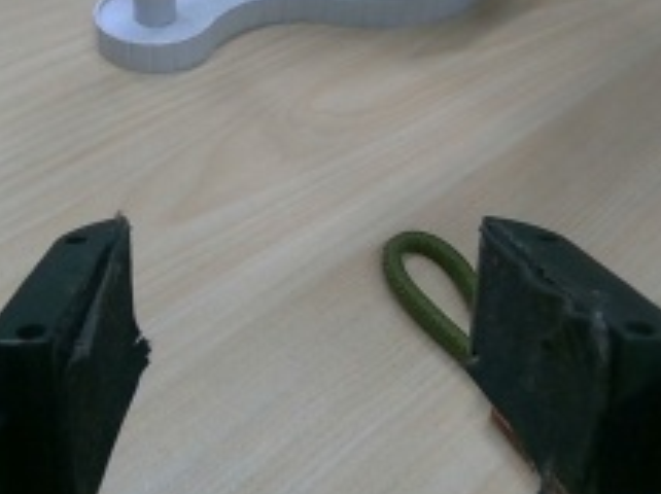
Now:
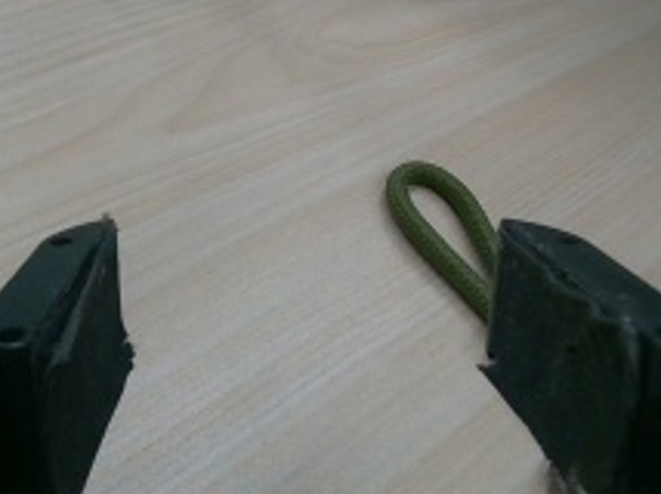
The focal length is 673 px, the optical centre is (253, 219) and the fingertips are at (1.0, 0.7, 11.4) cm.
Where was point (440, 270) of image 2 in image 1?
[439, 339]
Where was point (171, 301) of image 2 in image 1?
[185, 394]
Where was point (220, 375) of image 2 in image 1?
[236, 464]
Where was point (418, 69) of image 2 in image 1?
[406, 132]
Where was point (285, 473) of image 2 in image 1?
out of view
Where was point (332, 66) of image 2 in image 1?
[323, 138]
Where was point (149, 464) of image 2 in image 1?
out of view
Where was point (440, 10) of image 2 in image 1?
[423, 69]
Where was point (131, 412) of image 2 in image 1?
out of view
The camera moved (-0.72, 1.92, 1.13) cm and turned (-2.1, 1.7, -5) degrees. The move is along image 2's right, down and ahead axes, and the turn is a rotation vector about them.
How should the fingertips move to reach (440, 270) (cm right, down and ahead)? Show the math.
Same point in image 1: (439, 339)
Lens distortion: small
Without the rotation = (439, 339) rotated by (2.1, -1.7, 5) degrees = (407, 328)
Shift in y = 328 − 270 = 58 px
Pixels from centre = 328 − 219 = 109 px
Depth = (focal length × move down − pixels from centre × move ahead) ÷ shift = (673 × 1.92 − 109 × 1.13) ÷ 58 = (1292.16 − 123.17) ÷ 58 = 1168.99 ÷ 58 = 20.2 cm
Right of the camera = (x − centre x) × depth ÷ focal length = (440 − 253) × 20.2 ÷ 673 = 5.6 cm
Down from the camera = (y − centre y) × depth ÷ focal length = (270 − 219) × 20.2 ÷ 673 = 1.5 cm
Offset = (right, down, depth) − fingertips = (5.6, 1.5, 20.2) − (1.0, 0.7, 11.4) = (4.6, 0.8, 8.8) cm
Would closing now pinch that exact spot? no
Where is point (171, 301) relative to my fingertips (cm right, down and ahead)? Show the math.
Same point in image 1: (185, 394)
Lens distortion: small
Without the rotation = (185, 394) rotated by (2.1, -1.7, 5) degrees = (152, 361)
Shift in y = 361 − 301 = 60 px
Pixels from centre = 361 − 219 = 142 px
Depth = (focal length × move down − pixels from centre × move ahead) ÷ shift = (673 × 1.92 − 142 × 1.13) ÷ 60 = (1292.16 − 160.46) ÷ 60 = 1131.7 ÷ 60 = 18.9 cm
Right of the camera = (x − centre x) × depth ÷ focal length = (171 − 253) × 18.9 ÷ 673 = -2.3 cm
Down from the camera = (y − centre y) × depth ÷ focal length = (301 − 219) × 18.9 ÷ 673 = 2.3 cm
Offset = (right, down, depth) − fingertips = (-2.3, 2.3, 18.9) − (1.0, 0.7, 11.4) = (-3.3, 1.6, 7.5) cm
Would closing now pinch that exact spot? no
